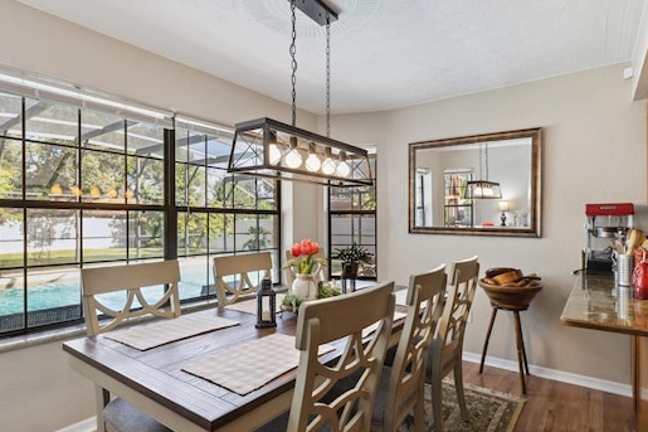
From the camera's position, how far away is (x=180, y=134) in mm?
3013

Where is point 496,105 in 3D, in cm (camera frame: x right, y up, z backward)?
(155, 99, -333)

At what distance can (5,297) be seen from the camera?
7.02 ft

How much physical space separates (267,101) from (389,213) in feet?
5.50

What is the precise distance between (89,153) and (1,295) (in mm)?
977

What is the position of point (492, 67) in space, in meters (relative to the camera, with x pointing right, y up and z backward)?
(1.31, 1.15, -2.90)

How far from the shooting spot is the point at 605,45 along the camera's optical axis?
99.3 inches

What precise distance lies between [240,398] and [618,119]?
326cm

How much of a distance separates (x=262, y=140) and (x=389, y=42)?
4.18 ft

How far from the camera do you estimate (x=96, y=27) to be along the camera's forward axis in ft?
7.75

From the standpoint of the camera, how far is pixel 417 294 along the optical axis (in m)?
1.52

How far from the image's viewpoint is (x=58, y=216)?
7.68 feet

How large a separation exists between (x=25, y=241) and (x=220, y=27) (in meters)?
1.73

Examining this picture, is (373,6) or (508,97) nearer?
(373,6)

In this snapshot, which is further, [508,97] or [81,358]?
[508,97]

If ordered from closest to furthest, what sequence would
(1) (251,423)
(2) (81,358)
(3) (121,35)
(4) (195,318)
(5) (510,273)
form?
(1) (251,423), (2) (81,358), (4) (195,318), (3) (121,35), (5) (510,273)

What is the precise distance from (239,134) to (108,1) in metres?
1.10

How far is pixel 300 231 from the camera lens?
3942 millimetres

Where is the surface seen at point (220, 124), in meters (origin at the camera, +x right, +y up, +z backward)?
(-0.88, 0.78, -3.20)

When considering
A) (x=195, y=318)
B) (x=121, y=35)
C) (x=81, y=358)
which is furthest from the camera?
(x=121, y=35)

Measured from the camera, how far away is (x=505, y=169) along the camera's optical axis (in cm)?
329

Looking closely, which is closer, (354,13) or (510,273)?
(354,13)

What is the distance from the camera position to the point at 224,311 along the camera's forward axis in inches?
85.1
